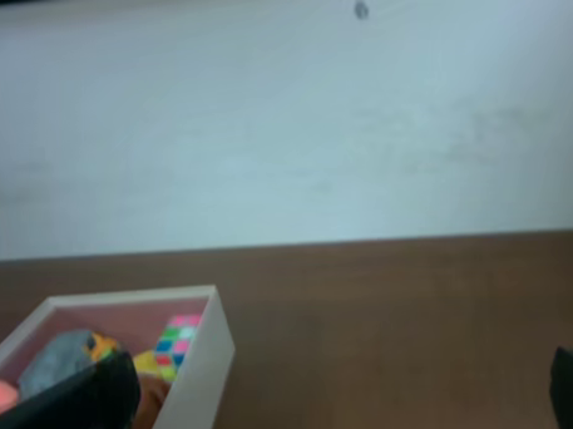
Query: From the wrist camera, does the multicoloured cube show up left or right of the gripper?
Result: Left.
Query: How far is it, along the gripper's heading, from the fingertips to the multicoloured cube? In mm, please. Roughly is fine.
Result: ~266 mm.
